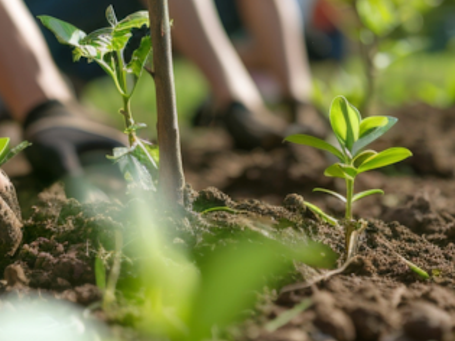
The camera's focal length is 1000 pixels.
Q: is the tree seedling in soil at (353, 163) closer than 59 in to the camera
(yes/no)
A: Yes.
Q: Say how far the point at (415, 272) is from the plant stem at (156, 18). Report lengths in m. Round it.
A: 0.29 m.
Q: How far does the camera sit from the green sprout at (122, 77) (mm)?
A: 831 mm.
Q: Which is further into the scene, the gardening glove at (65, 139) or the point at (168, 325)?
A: The gardening glove at (65, 139).
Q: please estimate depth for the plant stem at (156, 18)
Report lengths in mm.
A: 795 mm.
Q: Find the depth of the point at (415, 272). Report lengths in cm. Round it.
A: 81 cm.
